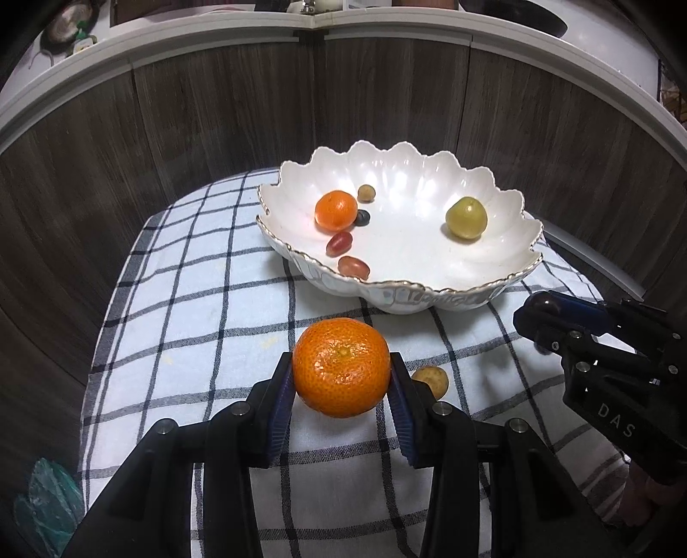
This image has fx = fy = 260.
Do you know how wide the mandarin located at (342,361) is? -> 0.04 meters
The mandarin located at (342,361) and the cloth: which is further from the camera? -> The cloth
depth of the scalloped bowl -> 0.24 meters
